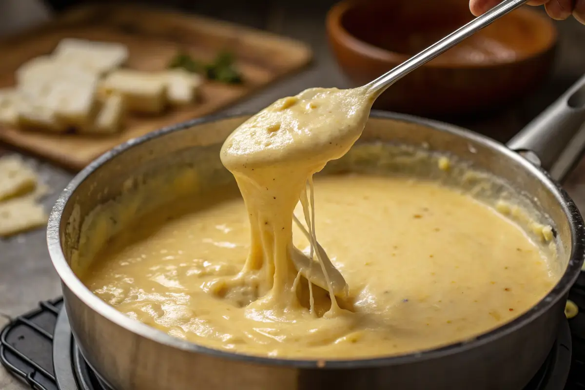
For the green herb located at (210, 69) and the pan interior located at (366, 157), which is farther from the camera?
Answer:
the green herb
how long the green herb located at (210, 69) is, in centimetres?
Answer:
4.8 centimetres
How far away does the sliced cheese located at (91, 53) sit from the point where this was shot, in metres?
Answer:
0.689 metres
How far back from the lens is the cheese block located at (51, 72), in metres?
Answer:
0.656 metres
